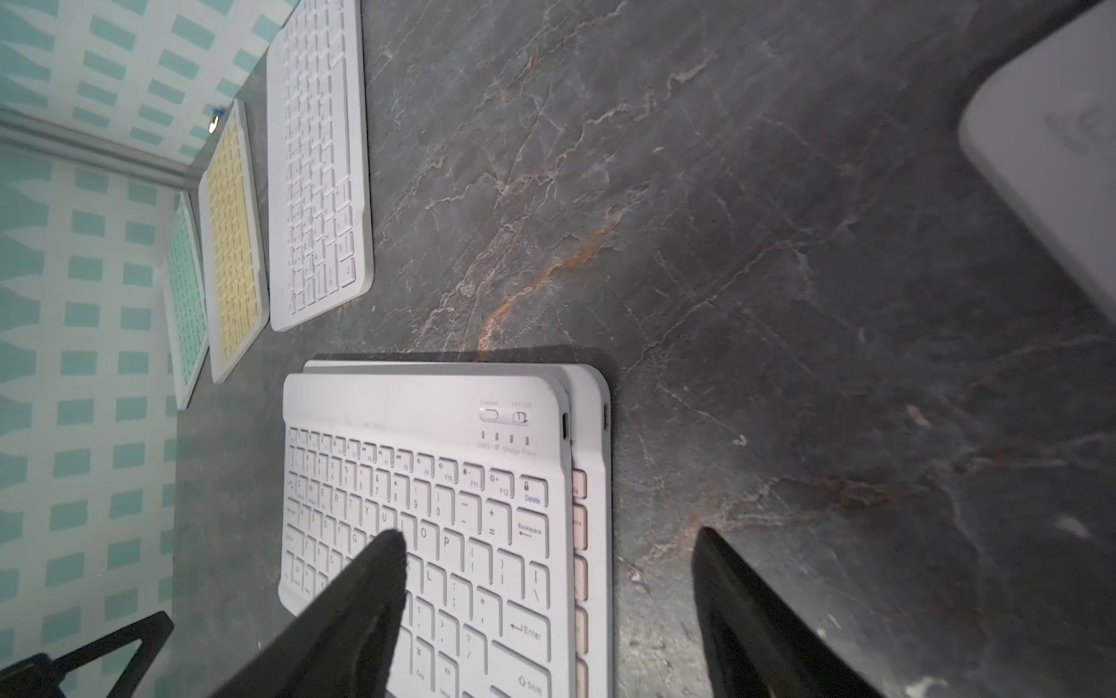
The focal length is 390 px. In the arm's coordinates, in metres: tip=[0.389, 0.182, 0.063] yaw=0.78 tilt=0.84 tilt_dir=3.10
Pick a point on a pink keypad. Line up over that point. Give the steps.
Pink keypad: at (594, 513)
Spot straight below the gripper: (642, 508)
Error right in the image ≈ -0.017 m
Error up in the image ≈ -0.004 m
Image right, in the arm's axes = (cos(yaw), sin(yaw)) = (cos(0.78), sin(0.78)) = (0.711, 0.703)
Image up, in the arm's axes = (-sin(yaw), cos(yaw)) = (-0.703, 0.711)
Move = error right * image right + error up * image up = -0.017 * (0.711, 0.703) + (-0.004) * (-0.703, 0.711) = (-0.009, -0.015) m
Target = tip + move = (0.389, 0.182) + (-0.009, -0.015) = (0.380, 0.167) m
Length of the move = sqrt((-0.009)^2 + (-0.015)^2) = 0.017 m
Already lined up (within 0.02 m)? 0.017 < 0.02, so yes
